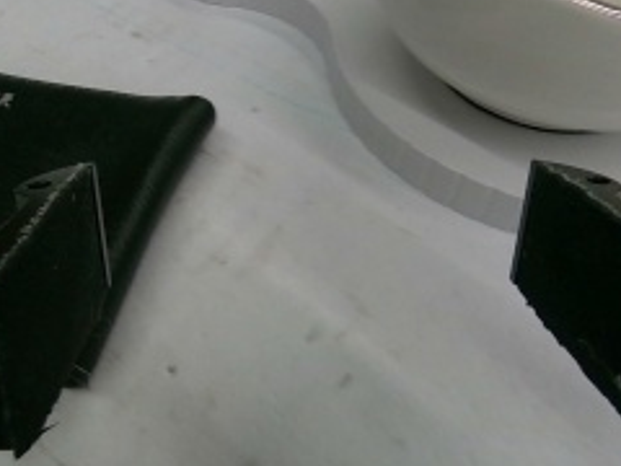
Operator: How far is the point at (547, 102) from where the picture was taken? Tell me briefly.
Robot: Maybe 15.2 cm.
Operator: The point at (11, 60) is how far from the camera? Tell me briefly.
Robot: Close to 21.6 cm.
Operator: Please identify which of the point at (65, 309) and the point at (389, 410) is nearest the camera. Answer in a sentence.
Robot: The point at (65, 309) is nearer the lens.
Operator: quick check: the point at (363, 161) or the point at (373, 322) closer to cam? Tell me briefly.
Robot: the point at (373, 322)
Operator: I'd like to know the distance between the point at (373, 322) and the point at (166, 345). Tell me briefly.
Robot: 5.6 cm
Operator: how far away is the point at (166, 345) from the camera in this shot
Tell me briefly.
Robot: Somewhere near 14.7 cm.
